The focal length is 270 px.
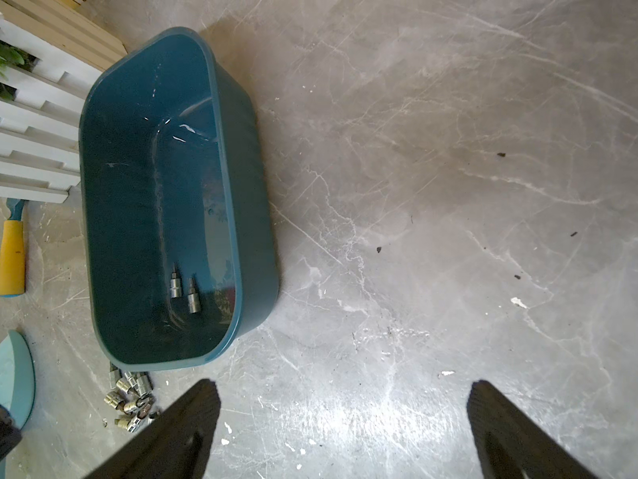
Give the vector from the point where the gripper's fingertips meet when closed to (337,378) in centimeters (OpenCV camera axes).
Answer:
(1.0, 5.8, 13.1)

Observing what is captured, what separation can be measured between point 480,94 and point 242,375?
0.998ft

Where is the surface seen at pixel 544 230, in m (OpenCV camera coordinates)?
(0.152, -0.006, 0.171)

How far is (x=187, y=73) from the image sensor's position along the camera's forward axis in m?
0.26

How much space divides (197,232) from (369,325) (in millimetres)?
197

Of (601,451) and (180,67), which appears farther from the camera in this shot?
(180,67)

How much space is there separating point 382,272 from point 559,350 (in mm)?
124

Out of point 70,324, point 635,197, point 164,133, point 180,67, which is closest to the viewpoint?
point 635,197

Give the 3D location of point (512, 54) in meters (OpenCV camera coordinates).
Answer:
(0.139, -0.123, 0.183)

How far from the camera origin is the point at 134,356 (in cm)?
23.9

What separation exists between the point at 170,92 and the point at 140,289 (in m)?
0.19

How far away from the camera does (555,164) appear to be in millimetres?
170

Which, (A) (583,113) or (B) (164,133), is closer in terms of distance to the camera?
(A) (583,113)

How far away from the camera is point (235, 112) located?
23.0 centimetres

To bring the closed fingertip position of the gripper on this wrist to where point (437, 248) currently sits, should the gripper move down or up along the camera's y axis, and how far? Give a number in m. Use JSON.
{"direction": "up", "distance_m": 0.044}

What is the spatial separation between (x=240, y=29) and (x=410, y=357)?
336mm

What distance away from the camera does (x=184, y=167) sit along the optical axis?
30.3cm

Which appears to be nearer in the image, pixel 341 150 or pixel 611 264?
pixel 611 264

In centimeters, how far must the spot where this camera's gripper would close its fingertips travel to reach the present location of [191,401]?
4.8

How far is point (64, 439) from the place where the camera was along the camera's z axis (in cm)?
37.5

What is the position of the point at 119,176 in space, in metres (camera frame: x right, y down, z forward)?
(-0.202, -0.060, 0.288)

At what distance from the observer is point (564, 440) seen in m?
0.16

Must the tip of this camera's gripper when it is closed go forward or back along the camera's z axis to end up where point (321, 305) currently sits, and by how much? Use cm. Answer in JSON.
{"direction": "forward", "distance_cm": 14.0}

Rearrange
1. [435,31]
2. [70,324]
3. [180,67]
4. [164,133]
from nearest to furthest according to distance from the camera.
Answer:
[435,31]
[180,67]
[164,133]
[70,324]

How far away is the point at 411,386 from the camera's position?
0.662 feet

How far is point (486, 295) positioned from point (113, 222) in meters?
0.34

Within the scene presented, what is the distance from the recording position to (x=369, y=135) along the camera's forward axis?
0.22 meters
